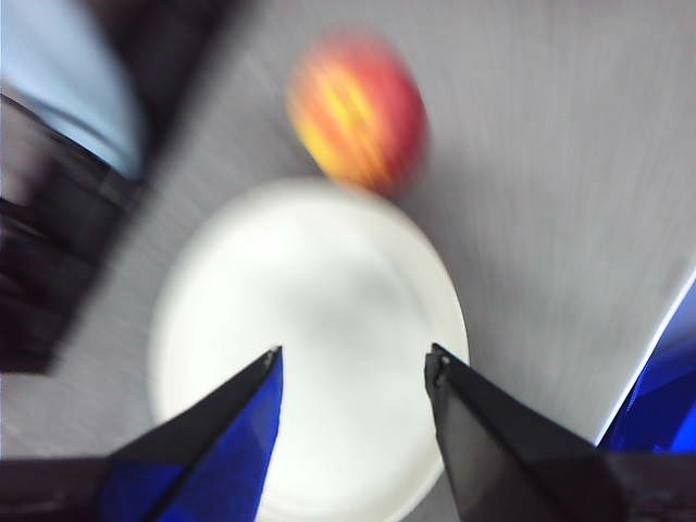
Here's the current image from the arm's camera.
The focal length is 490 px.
<question>Which horizontal and vertical shift centers the end effector on the apple near (358, 109)?
Options: right: 1mm / up: 56mm | right: 1mm / down: 56mm</question>
<answer>right: 1mm / up: 56mm</answer>
<question>In this wrist-cam shot, is the plate near (310, 327) on the left or the right side of the fingers?
Options: right | left</question>
<answer>left</answer>
<question>The plate near (310, 327): still ahead of the fingertips after they advance 70mm in the direction they face?
Options: Yes | No</question>
<answer>Yes</answer>
<question>How far ahead of the fingertips is the apple near (358, 109), measured along the gripper's pointing direction?
Options: 153mm | 219mm | 108mm | 76mm</question>
<answer>153mm</answer>
